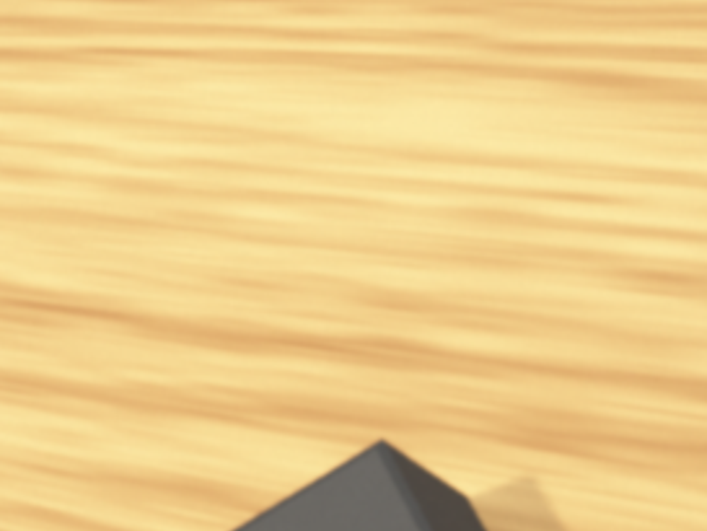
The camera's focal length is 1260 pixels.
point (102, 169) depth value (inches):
9.9
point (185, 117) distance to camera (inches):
9.8
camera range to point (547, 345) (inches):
8.3
